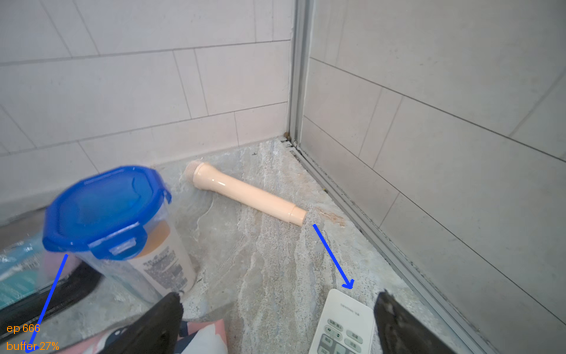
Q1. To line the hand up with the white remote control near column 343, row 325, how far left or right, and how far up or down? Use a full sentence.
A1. The planar move that aligns the end effector with the white remote control near column 343, row 325 is 0.080 m to the right and 0.137 m down.

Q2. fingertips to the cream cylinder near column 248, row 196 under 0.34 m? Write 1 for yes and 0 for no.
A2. 1

